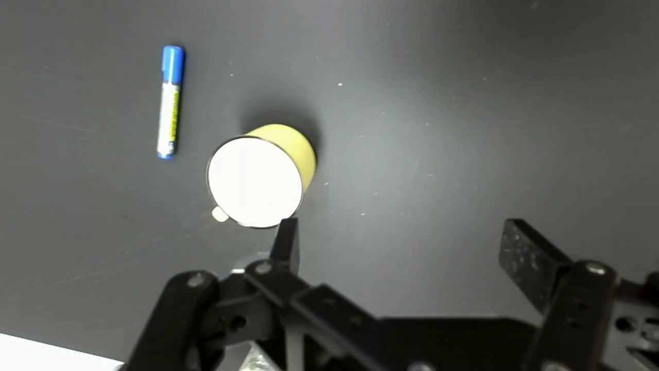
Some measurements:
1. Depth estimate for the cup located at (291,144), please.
Estimated at 37.6 cm.
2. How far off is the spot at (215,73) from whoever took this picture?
The camera is 42.1 cm from the spot at (215,73).
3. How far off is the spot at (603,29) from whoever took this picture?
It's roughly 34.5 cm from the lens.
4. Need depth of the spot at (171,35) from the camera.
About 41.4 cm from the camera.
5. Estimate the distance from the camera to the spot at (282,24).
Around 39.0 cm.
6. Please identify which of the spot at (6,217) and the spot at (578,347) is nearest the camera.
The closer one is the spot at (578,347).
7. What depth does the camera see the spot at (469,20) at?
It's roughly 36.1 cm from the lens.
